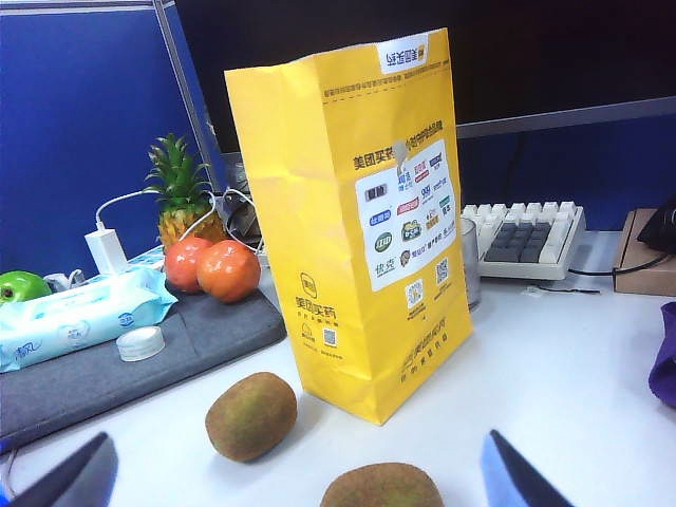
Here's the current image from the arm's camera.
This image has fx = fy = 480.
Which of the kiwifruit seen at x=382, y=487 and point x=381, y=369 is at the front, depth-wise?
The kiwifruit seen at x=382, y=487
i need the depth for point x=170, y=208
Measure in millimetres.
Approximately 747 millimetres
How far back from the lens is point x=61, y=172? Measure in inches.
Approximately 30.3 inches
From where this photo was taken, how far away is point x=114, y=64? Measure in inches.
Approximately 32.2 inches
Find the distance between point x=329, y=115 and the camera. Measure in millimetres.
Approximately 295 millimetres
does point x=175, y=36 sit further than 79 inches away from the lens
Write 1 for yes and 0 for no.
0
